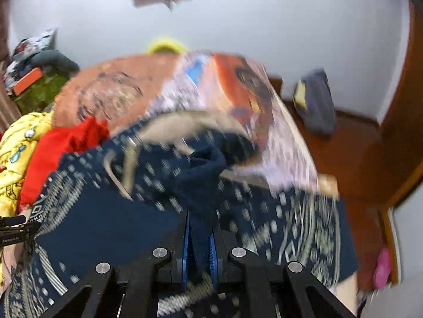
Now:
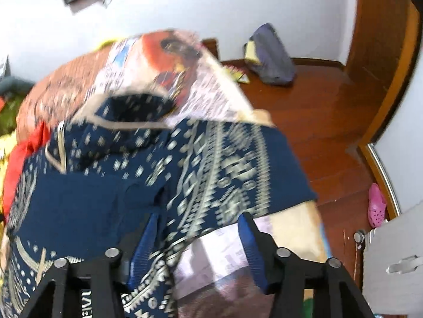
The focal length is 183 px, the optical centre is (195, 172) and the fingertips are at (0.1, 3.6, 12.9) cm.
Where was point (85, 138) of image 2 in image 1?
[173, 171]
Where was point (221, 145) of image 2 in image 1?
[313, 219]
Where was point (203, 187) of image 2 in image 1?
[301, 257]
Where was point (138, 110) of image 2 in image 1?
[229, 152]
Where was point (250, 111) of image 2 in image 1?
[325, 181]
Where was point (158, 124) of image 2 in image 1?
[255, 179]
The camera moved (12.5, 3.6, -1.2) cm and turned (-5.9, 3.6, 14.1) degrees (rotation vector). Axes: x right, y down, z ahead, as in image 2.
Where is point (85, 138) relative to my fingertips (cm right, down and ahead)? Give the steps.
Same point in image 1: (173, 171)
Lens distortion: too large to triangulate
Depth by eye ≈ 23.8 cm
Right of the camera ≈ -16.6 cm
Down from the camera ≈ -5.0 cm
Offset = (right, down, depth) - fingertips = (-16.6, -5.0, 23.8) - (0.1, 3.6, 12.9) = (-16.7, -8.6, 10.9) cm
Would the fingertips close on that exact spot? no
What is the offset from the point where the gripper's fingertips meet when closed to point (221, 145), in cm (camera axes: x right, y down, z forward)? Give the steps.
Same point in image 1: (313, 219)
Lens distortion: too large to triangulate
Depth by eye ≈ 23.7 cm
Right of the camera = (x - centre x) × depth / focal length = (221 - 195) × 23.7 / 183 = 3.4 cm
Down from the camera = (y - centre y) × depth / focal length = (145 - 172) × 23.7 / 183 = -3.5 cm
Offset = (right, down, depth) - fingertips = (3.4, -3.5, 23.7) - (0.1, 3.6, 12.9) = (3.3, -7.1, 10.8) cm
Would the fingertips close on that exact spot? no
